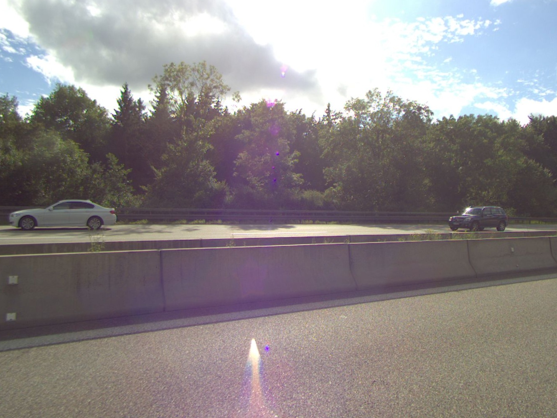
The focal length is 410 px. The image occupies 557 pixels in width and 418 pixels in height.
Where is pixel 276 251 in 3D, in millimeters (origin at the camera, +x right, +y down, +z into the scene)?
(-30, 679, 6930)

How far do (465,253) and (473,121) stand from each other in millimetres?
53720

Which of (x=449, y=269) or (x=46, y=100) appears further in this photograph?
(x=46, y=100)

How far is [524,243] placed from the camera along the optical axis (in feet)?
35.3

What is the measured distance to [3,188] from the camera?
27629 mm

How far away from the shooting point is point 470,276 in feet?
29.6

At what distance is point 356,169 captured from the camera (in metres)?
42.9

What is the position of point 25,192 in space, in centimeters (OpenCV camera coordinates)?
(-1787, -114, 2873)

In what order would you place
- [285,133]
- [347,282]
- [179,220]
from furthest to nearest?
1. [285,133]
2. [179,220]
3. [347,282]

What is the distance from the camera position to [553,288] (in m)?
7.87

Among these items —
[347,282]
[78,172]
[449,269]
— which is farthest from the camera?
[78,172]

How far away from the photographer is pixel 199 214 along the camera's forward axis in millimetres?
29262

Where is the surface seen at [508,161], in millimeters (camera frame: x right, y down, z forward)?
(30255, -6003, 54636)

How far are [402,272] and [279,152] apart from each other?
33.0 metres

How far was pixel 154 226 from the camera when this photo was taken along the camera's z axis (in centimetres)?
2224

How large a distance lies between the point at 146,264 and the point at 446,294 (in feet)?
16.3

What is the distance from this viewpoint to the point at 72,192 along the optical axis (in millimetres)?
30649

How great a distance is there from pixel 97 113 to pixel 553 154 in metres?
76.6

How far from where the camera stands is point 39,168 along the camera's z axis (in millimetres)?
28547

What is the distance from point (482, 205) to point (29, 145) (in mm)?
50530

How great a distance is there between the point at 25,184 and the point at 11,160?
199 cm

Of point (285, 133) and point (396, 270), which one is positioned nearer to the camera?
point (396, 270)

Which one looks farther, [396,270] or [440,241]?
[440,241]
